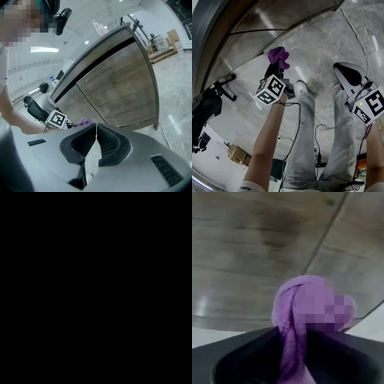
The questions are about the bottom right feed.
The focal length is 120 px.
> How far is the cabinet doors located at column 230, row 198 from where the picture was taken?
about 0.104 m
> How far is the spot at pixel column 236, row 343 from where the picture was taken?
about 0.070 m
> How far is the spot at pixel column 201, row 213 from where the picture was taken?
about 0.110 m
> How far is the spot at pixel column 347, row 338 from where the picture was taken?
about 0.073 m
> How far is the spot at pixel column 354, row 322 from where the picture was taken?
about 0.500 m
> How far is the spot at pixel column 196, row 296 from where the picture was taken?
about 0.224 m
